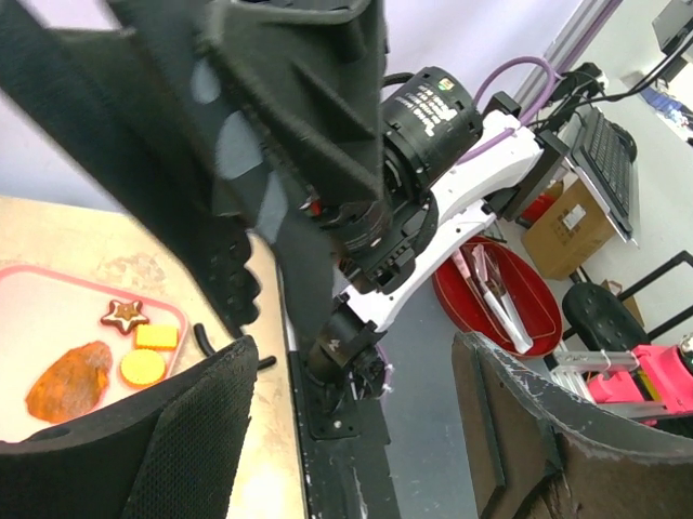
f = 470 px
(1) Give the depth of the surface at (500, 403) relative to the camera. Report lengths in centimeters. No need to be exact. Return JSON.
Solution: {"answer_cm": 10}
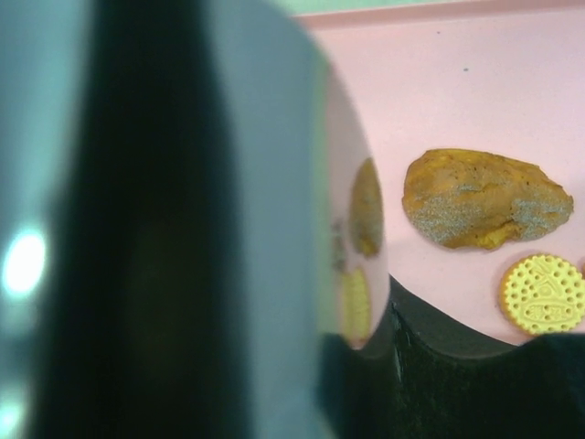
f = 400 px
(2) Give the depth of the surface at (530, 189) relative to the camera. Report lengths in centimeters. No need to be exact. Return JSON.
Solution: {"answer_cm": 22}
